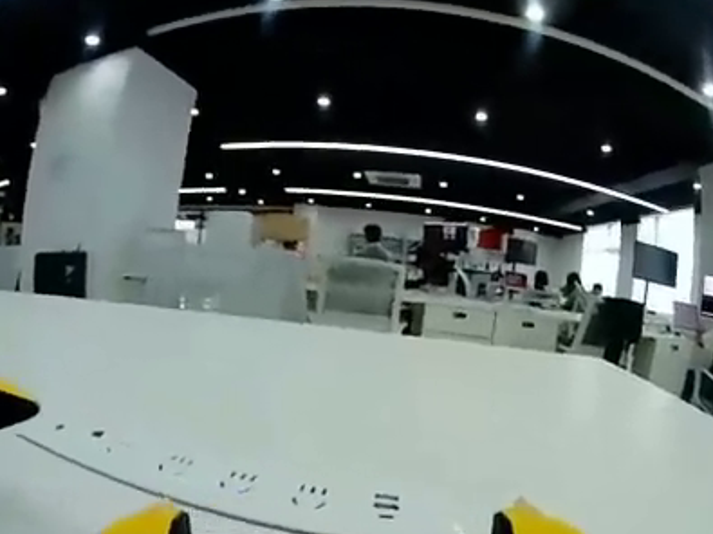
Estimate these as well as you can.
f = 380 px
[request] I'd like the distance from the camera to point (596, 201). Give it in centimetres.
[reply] 481.2cm
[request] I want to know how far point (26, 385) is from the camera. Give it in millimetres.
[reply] 257mm
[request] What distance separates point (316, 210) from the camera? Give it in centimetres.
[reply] 520.7cm
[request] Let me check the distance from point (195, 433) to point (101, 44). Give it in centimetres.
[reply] 349.8cm
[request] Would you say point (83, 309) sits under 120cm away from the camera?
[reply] Yep
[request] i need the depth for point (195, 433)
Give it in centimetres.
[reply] 24.3cm
